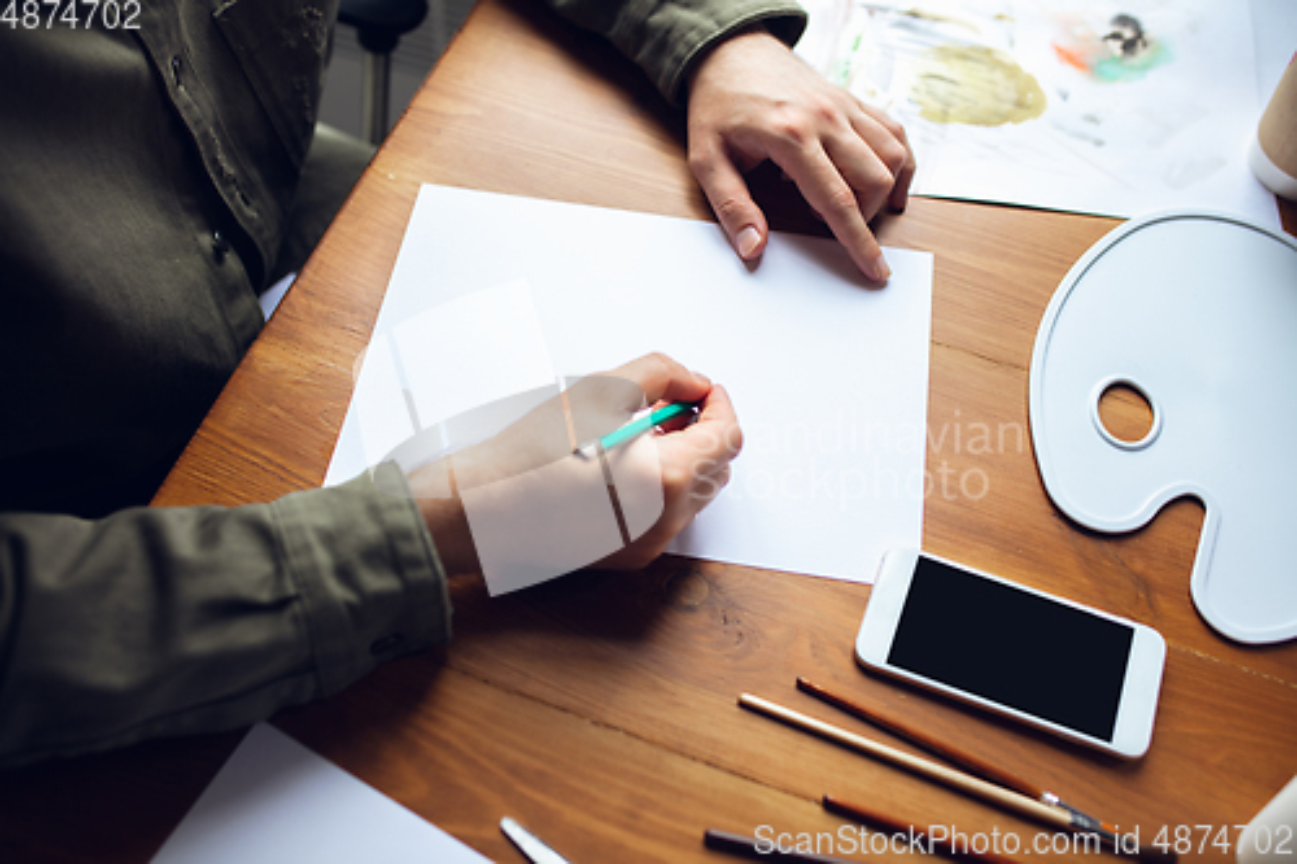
### Which is more close to camera, the spot at [1129, 175] or the jacket cuff at [361, 574]?
jacket cuff at [361, 574]

### Checking: how far is the smartphone at [1015, 652] from my camera right now, in mm?
431

### Is it the spot at [1082, 735] or the spot at [561, 35] that's closer to the camera?
spot at [1082, 735]

### The spot at [561, 35] to the green pen at [636, 426], how far, in mm?
311

### distance camera the green pen at [636, 426]
(in mm)
442

